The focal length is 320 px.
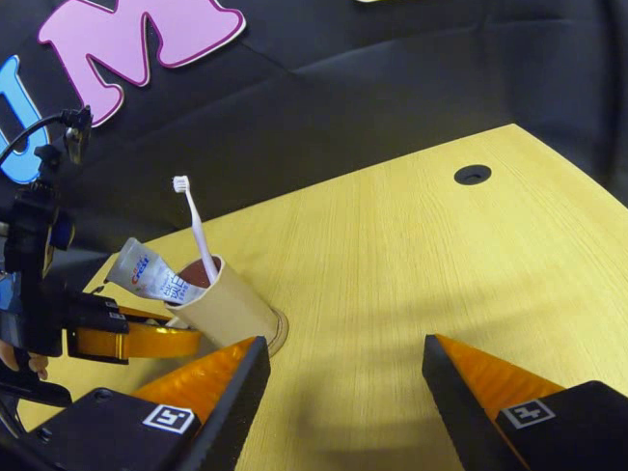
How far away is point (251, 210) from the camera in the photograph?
59.8cm

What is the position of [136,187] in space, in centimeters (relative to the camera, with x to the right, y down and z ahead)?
(-37.6, -10.5, 57.4)

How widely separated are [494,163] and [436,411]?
1.181 feet

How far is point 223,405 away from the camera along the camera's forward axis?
0.091 metres

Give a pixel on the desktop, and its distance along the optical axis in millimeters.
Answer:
(484, 267), 257 millimeters

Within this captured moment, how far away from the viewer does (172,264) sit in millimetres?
572

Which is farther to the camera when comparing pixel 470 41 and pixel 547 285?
pixel 470 41

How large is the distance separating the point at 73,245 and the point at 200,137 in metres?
0.668

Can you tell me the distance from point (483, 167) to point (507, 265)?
19.5 centimetres

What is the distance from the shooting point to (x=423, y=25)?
0.311 meters

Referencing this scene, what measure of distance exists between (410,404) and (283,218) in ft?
1.275

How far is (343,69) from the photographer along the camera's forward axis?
379 millimetres

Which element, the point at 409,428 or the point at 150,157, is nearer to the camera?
the point at 409,428

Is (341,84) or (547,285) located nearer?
(547,285)

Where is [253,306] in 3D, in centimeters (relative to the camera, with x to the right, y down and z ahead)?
(-5.8, 7.7, 28.7)

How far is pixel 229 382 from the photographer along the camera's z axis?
0.107 m

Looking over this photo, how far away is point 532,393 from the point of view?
3.02 inches

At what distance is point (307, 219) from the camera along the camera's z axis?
0.478m
